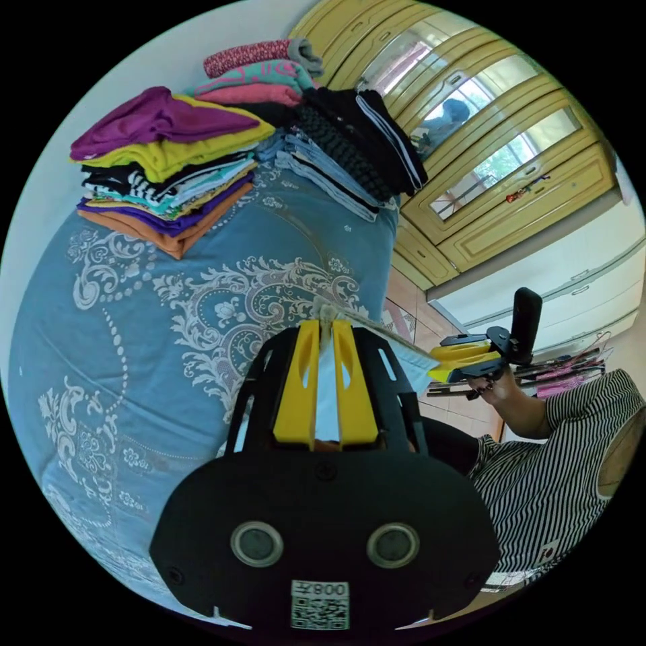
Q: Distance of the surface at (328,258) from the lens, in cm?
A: around 69.9cm
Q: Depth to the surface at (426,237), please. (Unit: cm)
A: around 176.0cm
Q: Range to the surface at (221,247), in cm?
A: around 51.2cm
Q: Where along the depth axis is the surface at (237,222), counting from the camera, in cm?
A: around 55.6cm
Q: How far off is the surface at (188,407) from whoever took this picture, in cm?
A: around 37.6cm
